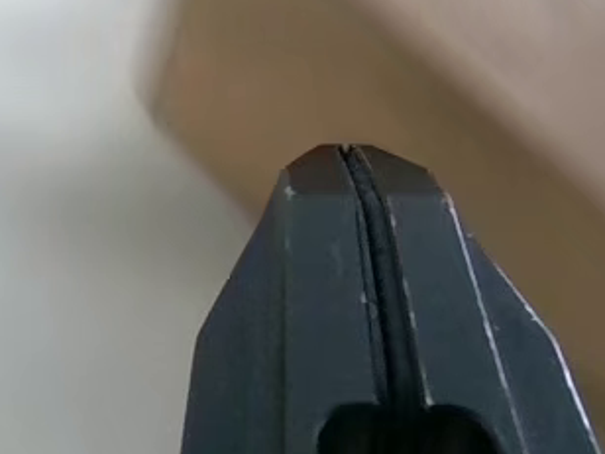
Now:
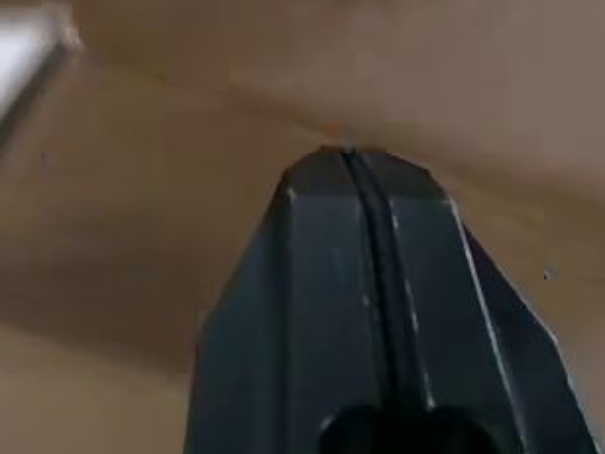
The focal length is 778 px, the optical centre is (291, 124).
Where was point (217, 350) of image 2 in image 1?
on the gripper
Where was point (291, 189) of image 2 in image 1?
on the gripper
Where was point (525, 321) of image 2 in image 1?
on the gripper
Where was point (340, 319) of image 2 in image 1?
on the gripper
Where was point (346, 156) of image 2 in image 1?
on the gripper
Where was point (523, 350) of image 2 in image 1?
on the gripper
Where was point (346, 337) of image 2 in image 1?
on the gripper
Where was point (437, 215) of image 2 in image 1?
on the gripper
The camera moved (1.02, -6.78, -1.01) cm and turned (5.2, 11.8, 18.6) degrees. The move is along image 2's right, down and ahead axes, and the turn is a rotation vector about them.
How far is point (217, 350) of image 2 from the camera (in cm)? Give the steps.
Match in image 1: it moves with the camera, so can't triangulate
Estimated depth ≈ 6.3 cm
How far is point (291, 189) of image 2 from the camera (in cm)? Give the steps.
Match in image 1: it moves with the camera, so can't triangulate
Estimated depth ≈ 7.6 cm
